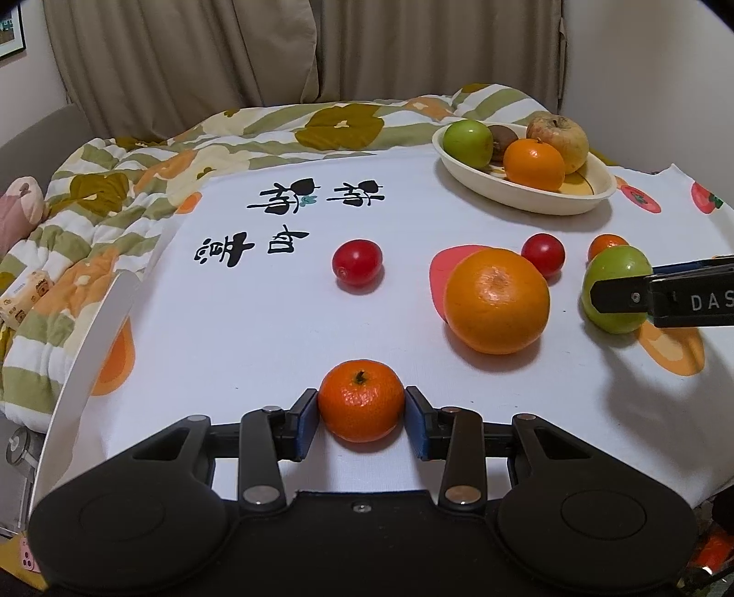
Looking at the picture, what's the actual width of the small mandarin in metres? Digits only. 0.036
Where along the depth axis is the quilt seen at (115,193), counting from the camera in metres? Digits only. 0.771
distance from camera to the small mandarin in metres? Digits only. 0.132
